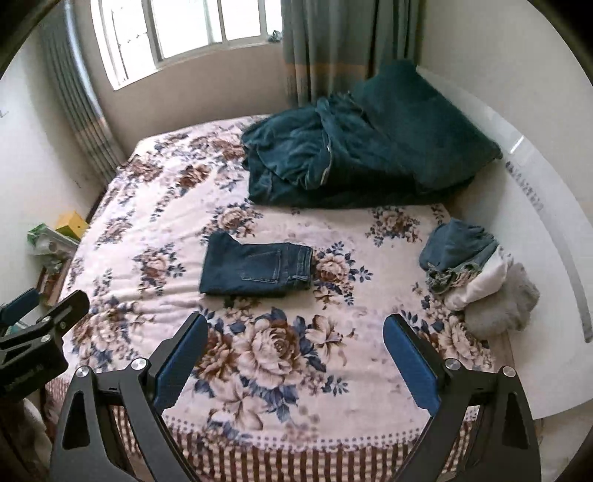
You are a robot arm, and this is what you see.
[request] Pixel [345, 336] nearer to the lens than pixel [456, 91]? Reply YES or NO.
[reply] YES
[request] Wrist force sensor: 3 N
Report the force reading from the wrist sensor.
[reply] 3 N
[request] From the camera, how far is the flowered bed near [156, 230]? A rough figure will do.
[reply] 81 centimetres
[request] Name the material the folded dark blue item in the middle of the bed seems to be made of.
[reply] It seems to be made of denim.
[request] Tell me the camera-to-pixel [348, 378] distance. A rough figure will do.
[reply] 52 centimetres
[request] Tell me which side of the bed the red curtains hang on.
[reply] The curtains aren't red; they are grayish with a tan band, and they hang by the window at the far end of the room.
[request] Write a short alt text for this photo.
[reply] A robot's view of a bed with a floral cover, with folded and crumpled clothes and dark teal bedding on top, near a bright window.
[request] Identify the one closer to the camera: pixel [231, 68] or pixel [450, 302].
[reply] pixel [450, 302]
